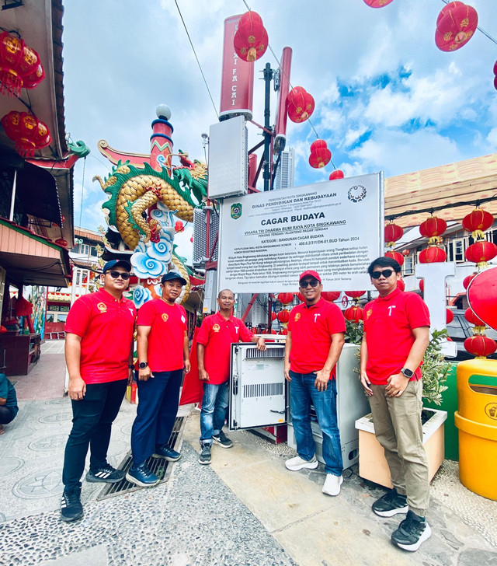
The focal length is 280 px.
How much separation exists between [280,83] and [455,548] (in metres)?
7.21

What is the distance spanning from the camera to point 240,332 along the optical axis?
3.44 meters

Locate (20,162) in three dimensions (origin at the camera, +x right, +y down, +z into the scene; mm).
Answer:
(-4535, -2387, 5598)

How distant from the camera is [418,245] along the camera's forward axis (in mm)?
18125

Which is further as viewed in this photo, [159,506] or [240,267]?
[240,267]

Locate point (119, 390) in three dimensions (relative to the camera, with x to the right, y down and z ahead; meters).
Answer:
(-1.15, 0.96, 2.50)

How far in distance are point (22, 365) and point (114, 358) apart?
285 inches

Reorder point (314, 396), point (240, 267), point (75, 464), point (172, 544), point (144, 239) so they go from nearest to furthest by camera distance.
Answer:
point (172, 544), point (75, 464), point (314, 396), point (240, 267), point (144, 239)

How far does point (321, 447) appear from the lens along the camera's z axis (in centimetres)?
291

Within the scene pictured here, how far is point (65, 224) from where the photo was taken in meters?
10.8

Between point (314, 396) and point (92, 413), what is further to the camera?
point (314, 396)

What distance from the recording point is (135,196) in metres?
5.90

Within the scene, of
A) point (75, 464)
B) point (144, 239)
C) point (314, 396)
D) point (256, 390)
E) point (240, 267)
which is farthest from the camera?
point (144, 239)

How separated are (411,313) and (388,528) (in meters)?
1.55

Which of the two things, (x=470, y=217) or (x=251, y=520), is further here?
(x=470, y=217)

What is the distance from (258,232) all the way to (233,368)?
6.71ft

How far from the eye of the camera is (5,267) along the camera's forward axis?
6309 millimetres

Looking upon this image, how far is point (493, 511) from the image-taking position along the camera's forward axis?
2225 mm

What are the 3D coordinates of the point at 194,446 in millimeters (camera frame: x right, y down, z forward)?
(-638, 1932, 3324)

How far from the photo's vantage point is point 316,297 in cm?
284

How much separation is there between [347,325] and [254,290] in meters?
1.35

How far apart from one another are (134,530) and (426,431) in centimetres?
244

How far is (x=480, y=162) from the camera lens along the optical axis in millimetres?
4590
